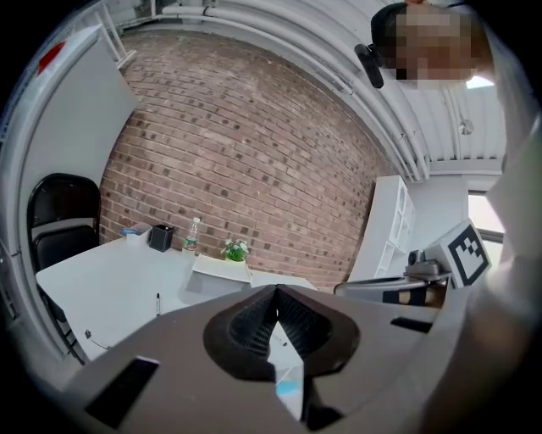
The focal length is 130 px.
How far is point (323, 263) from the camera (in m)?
1.049
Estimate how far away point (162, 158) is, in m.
0.558
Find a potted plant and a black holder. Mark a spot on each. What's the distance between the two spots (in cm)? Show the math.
Potted plant: at (235, 251), depth ≈ 65.0 cm
Black holder: at (163, 234), depth ≈ 52.9 cm
Difference in the image plane ≈ 37.4 cm
Depth difference = 65.0 - 52.9 = 12.1 cm
Distance = √(difference in the image plane² + depth difference²) = √(37.4² + 12.1²) = 39.3 cm
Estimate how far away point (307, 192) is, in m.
0.915
